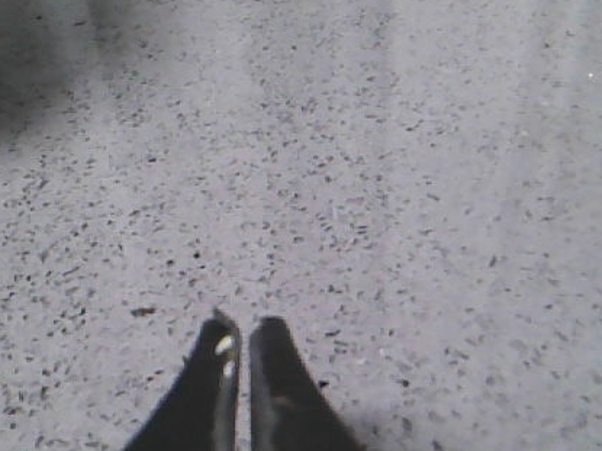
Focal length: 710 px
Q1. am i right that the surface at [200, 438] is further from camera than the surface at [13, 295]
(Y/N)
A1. N

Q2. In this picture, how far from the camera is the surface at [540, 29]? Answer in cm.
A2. 27.7 centimeters

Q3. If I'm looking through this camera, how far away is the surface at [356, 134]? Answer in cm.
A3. 23.1 centimeters

